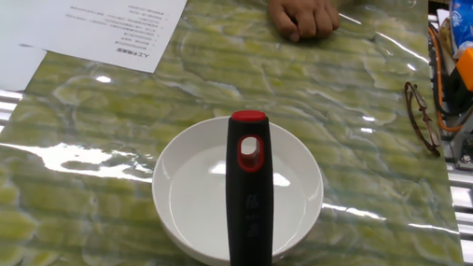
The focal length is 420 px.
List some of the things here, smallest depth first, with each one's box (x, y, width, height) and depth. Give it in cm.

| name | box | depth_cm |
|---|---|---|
| eyeglasses | [404, 81, 36, 76] | 67.3 |
| white printed paper | [21, 0, 165, 73] | 68.2 |

